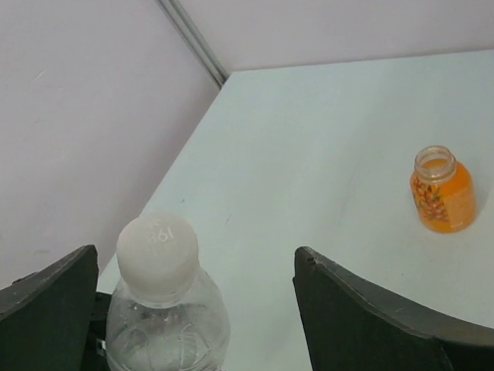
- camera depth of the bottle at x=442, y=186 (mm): 427
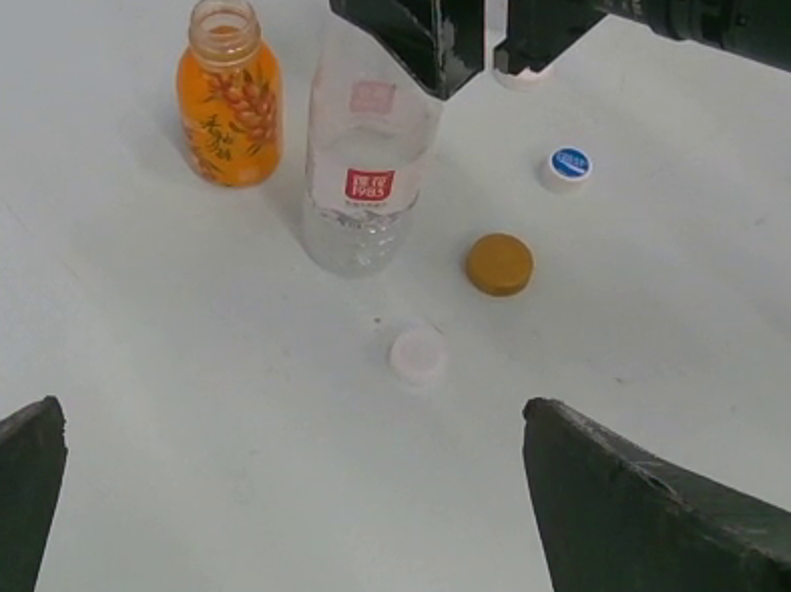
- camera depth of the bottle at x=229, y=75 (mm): 442
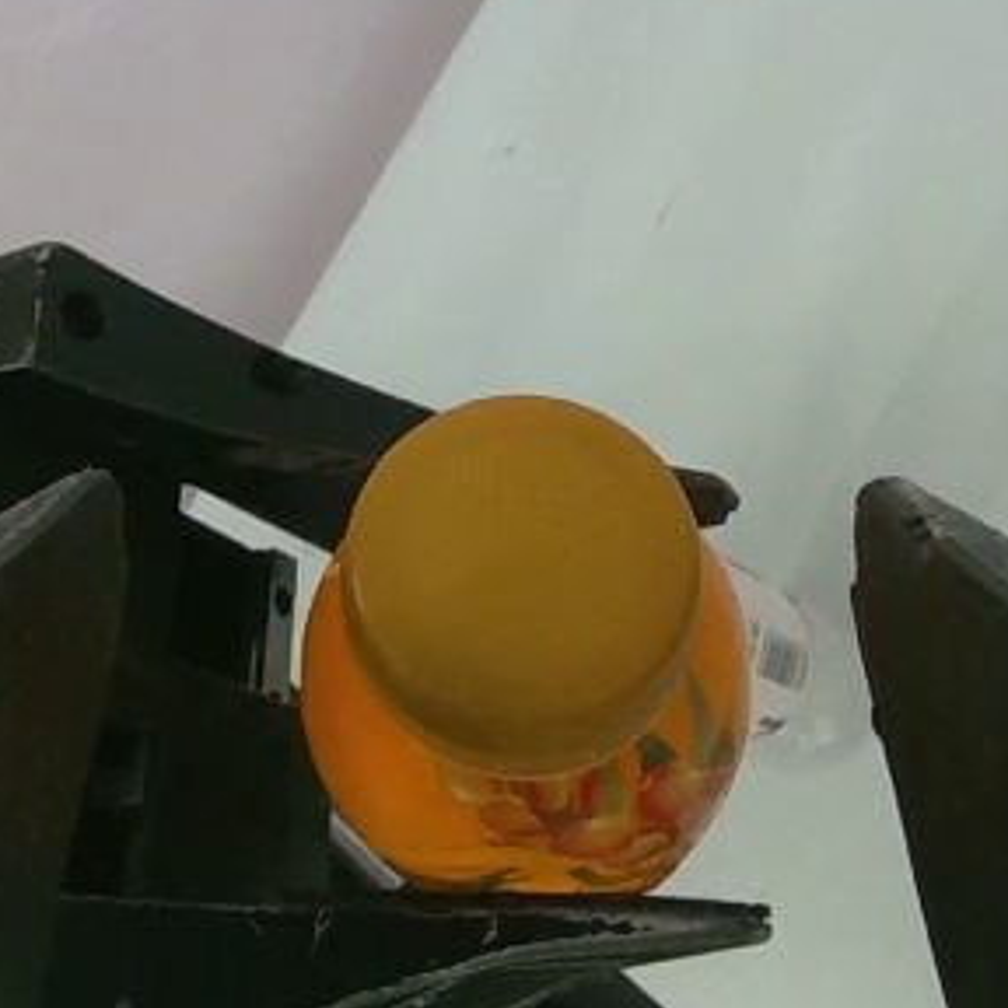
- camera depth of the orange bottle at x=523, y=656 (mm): 147
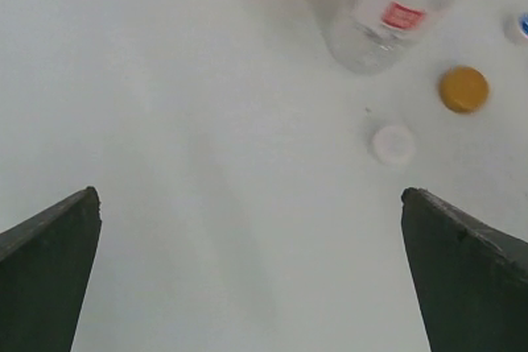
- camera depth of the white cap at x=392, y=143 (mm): 410
